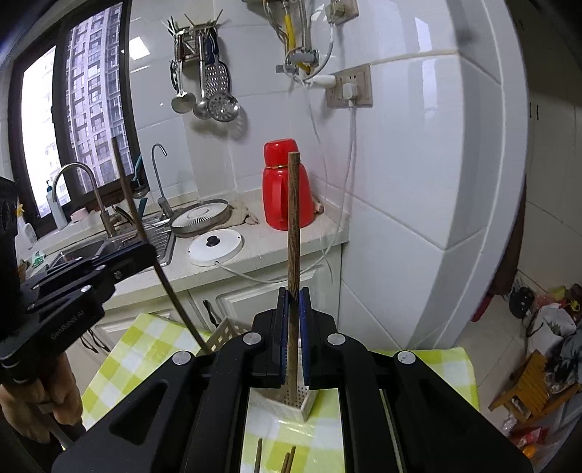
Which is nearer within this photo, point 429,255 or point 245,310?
point 429,255

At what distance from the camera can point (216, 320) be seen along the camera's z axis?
0.611m

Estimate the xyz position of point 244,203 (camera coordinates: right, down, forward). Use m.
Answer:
(-0.175, -0.134, 0.791)

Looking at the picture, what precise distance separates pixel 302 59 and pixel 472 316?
825 mm

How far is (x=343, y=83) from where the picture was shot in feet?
1.294

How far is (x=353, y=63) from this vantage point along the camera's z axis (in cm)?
34.3

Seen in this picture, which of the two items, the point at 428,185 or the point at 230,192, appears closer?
the point at 428,185

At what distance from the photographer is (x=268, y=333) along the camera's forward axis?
83 millimetres

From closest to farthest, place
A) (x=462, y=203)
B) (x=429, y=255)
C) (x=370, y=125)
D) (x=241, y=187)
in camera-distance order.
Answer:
(x=462, y=203) → (x=429, y=255) → (x=370, y=125) → (x=241, y=187)

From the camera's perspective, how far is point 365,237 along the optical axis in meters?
0.527

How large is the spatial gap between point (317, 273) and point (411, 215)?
0.361 metres

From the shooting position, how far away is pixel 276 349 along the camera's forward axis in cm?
7.4

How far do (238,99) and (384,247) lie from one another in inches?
26.60

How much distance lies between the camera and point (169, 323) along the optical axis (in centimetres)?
47.5

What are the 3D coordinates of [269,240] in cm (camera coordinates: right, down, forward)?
(-6.0, 0.0, 58.2)

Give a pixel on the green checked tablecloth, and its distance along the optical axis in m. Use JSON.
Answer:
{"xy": [146, 346], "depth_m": 0.408}

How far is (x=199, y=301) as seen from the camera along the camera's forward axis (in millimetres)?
562

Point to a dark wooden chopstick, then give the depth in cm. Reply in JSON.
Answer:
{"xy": [293, 226], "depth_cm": 11.7}

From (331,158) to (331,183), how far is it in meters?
0.077

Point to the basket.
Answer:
(291,398)
